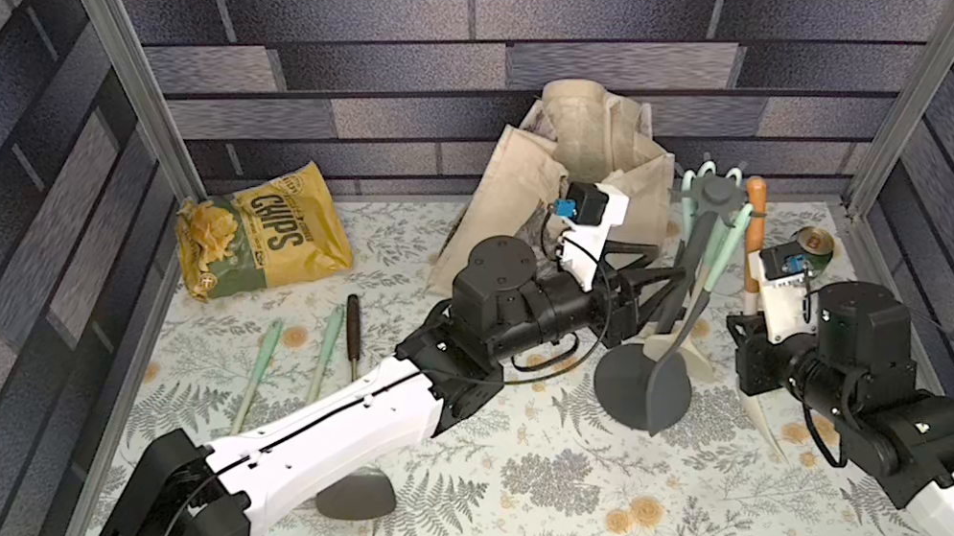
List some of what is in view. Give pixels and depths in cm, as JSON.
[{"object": "yellow green chips bag", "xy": [290, 226], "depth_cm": 109.7}]
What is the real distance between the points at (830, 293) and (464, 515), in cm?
52.7
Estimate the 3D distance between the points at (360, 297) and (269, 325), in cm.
14.3
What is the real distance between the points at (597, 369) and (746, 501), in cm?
26.0
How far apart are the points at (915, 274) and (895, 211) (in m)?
0.121
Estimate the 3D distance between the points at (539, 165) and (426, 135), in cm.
31.2
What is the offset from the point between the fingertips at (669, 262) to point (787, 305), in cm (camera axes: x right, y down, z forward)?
10.7, 4.1, -2.2
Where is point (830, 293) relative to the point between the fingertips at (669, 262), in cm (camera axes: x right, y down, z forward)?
11.1, 2.7, -9.9
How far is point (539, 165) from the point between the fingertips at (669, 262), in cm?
29.1
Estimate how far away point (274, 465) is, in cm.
47.1
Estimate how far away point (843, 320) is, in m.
0.564
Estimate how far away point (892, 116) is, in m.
1.116
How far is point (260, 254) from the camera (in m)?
1.059
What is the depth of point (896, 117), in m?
1.108
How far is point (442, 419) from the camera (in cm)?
58.4
